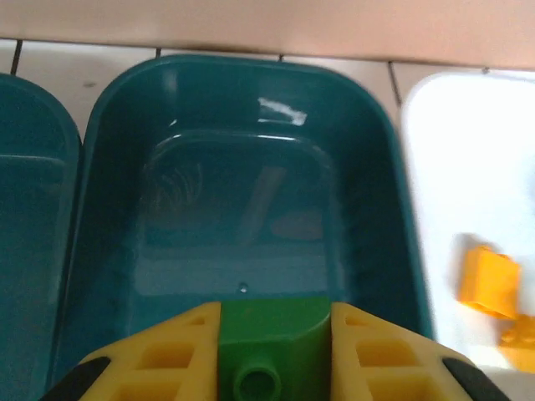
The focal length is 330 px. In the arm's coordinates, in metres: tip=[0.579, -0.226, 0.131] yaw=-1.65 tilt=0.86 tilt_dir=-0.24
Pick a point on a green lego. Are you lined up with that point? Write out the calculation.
Green lego: at (269, 352)
Spot straight below the gripper: (270, 322)
Offset right in the image ~ -0.005 m
Offset up in the image ~ -0.006 m
Image right, in the arm's axes = (cos(yaw), sin(yaw)) = (cos(-1.65), sin(-1.65)) = (-0.079, -0.997)
Image up, in the arm's axes = (-sin(yaw), cos(yaw)) = (0.997, -0.079)
Move = offset right * image right + offset up * image up = -0.005 * (-0.079, -0.997) + (-0.006) * (0.997, -0.079) = (-0.006, 0.005) m
Goal = tip + move = (0.579, -0.226) + (-0.006, 0.005) = (0.573, -0.221) m
Length of the move = sqrt((-0.006)**2 + 0.005**2) = 0.008 m
Lined up (within 0.02 m)? 0.008 < 0.02, so yes
